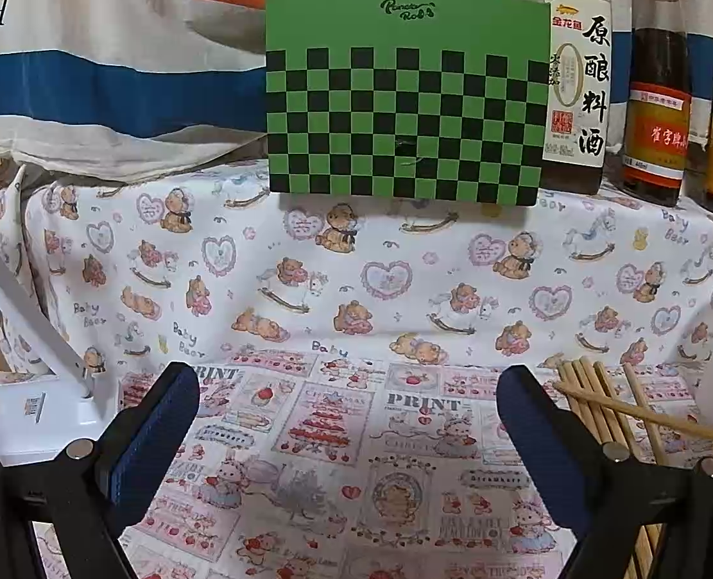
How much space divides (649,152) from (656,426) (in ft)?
0.725

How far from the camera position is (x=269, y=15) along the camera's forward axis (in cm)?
18.8

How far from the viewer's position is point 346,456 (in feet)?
0.755

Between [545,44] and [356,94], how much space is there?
4.71 inches

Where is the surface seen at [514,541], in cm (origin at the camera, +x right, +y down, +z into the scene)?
(8.5, 13.7, 16.8)

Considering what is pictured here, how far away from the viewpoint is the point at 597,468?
66 mm

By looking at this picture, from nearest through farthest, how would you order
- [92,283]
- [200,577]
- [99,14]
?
1. [200,577]
2. [99,14]
3. [92,283]

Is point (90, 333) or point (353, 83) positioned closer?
point (353, 83)

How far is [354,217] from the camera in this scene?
0.268m

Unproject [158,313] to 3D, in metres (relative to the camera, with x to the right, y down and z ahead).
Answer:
(-0.181, 0.024, 0.329)

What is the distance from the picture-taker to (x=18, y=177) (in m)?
0.270

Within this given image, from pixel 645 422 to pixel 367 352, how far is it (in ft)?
0.784

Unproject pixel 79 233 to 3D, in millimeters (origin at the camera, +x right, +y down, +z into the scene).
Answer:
(-263, -49, 305)

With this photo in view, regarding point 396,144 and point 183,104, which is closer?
point 396,144

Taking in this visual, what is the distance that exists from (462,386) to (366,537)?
0.487 ft

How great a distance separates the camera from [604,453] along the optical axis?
0.069m

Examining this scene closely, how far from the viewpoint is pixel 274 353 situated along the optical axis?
1.060 ft

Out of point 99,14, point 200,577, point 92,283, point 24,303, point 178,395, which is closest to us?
point 178,395

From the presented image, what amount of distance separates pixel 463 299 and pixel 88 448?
0.868 ft

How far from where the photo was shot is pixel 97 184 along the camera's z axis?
28.4cm

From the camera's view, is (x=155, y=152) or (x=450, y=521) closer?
(x=450, y=521)

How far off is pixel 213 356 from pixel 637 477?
0.320 metres

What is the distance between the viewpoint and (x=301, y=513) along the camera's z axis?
18.9 cm
